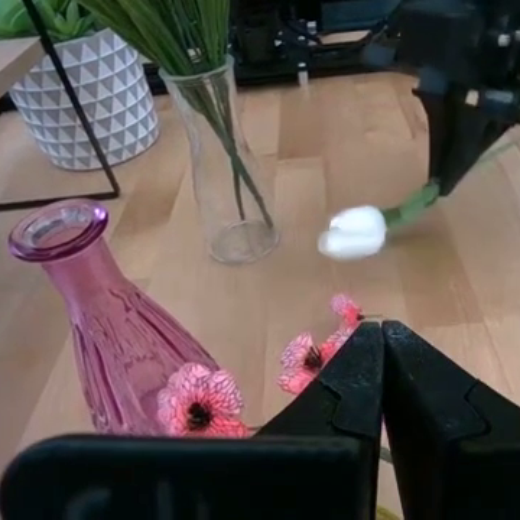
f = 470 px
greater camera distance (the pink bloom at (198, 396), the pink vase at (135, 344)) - The pink vase
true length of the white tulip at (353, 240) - 2.0 in
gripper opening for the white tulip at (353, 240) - 1.4 in
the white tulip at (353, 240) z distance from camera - 13.7 in
